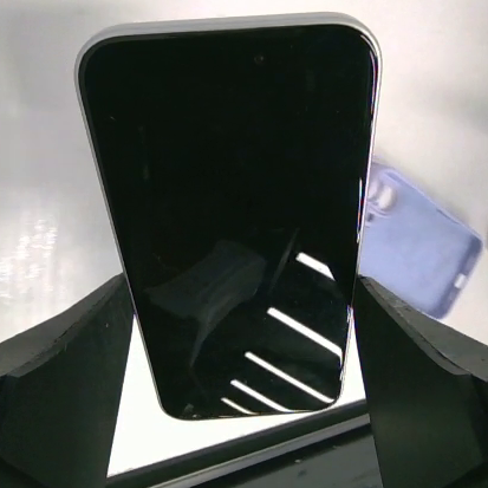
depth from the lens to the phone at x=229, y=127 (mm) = 109
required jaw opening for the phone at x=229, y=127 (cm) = 7
